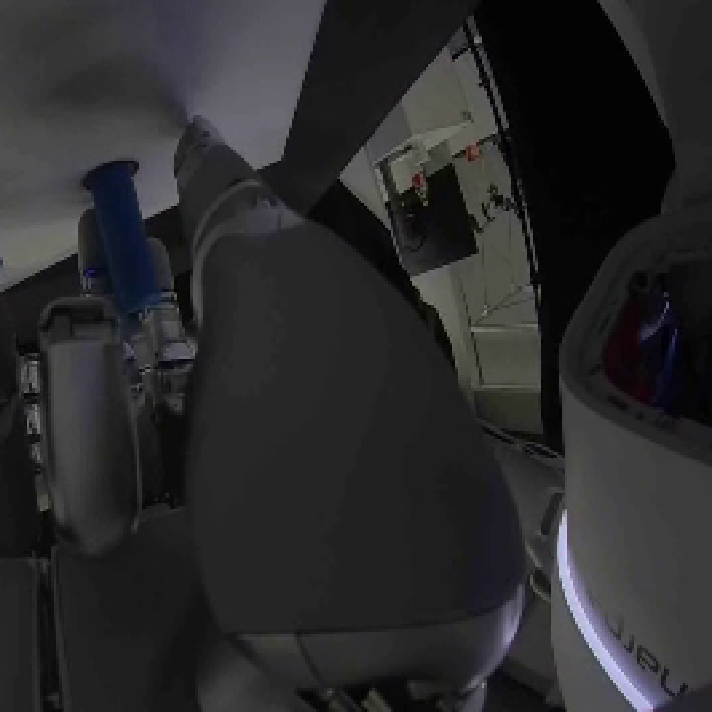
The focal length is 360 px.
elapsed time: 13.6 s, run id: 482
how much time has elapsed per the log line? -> The elapsed time is 13.6 s.
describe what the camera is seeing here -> A dim wrist-camera view of a dark grey robotic hand close up, with a blue cylindrical peg between its fingers near a pale surface and a white robot part with a glowing light strip on the right.
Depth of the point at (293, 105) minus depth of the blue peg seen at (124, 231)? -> About 43 millimeters.
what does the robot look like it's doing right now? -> It seems to be handling a blue peg at a hole or dark spot in a pale surface.
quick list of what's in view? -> Robotic fingers, blue peg, pale surface, white housing with light strip, cables
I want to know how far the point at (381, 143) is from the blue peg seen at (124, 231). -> approx 1521 millimeters
